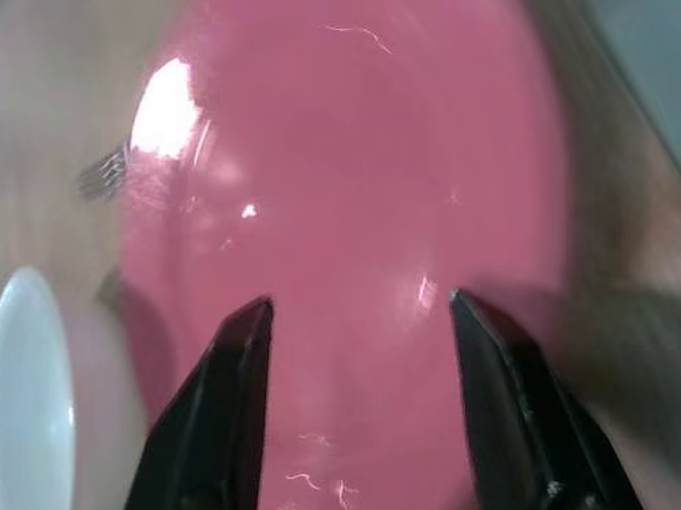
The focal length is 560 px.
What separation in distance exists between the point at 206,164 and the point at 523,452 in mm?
172

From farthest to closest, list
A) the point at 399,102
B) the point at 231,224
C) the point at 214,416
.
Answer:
1. the point at 231,224
2. the point at 399,102
3. the point at 214,416

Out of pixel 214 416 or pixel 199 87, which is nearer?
pixel 214 416

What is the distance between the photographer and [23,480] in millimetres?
274

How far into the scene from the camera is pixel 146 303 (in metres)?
0.233

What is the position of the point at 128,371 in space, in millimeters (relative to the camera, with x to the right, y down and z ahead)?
(-93, 51, 241)

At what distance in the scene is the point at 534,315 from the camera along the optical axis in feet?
0.353

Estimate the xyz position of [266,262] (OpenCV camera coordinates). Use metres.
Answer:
(-0.025, 0.002, 0.188)

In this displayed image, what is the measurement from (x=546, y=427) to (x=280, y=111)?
138 mm

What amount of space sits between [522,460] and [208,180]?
0.558 feet

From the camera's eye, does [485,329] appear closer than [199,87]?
Yes

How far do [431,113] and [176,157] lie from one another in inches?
5.04

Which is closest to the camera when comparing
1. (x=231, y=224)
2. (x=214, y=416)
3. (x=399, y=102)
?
(x=214, y=416)

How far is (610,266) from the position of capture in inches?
4.30

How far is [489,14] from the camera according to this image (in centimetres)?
11.7

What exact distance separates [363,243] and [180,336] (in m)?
0.106

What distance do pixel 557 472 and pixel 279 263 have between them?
0.125 metres

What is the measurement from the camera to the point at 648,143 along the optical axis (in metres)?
0.108

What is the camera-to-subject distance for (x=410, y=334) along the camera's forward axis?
139 millimetres

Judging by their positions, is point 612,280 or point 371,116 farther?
point 371,116

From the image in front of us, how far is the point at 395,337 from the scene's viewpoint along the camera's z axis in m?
0.143

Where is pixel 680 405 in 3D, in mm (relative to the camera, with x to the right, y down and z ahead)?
(59, 26, 101)

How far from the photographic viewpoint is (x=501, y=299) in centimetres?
10.9
